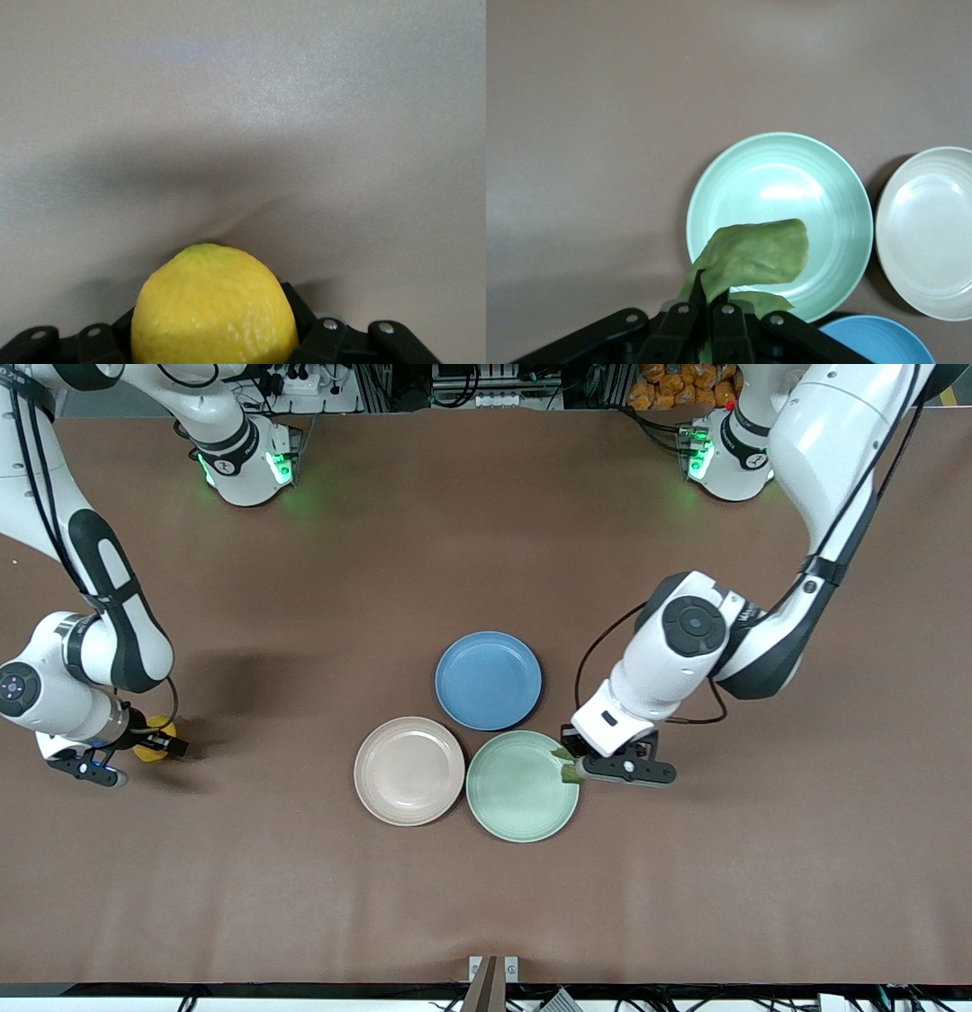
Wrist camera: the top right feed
### Tell me the distance between the camera and the lettuce seen at x=752, y=253.
Looks like 136 millimeters.

### how far away is point x=733, y=142 from the camera in this shot
325 millimeters from the camera.

### Where along the depth axis is point x=567, y=344, counting from the camera?
95 millimeters, roughly.

### What distance separates point x=582, y=158 from the lettuce seen at x=752, y=253?
Looks like 235 millimeters.

### i need the depth for point x=836, y=51
The camera is 352 millimeters from point x=836, y=51.

### I'm checking: point x=582, y=158 further than 200 millimeters from the camera?
yes

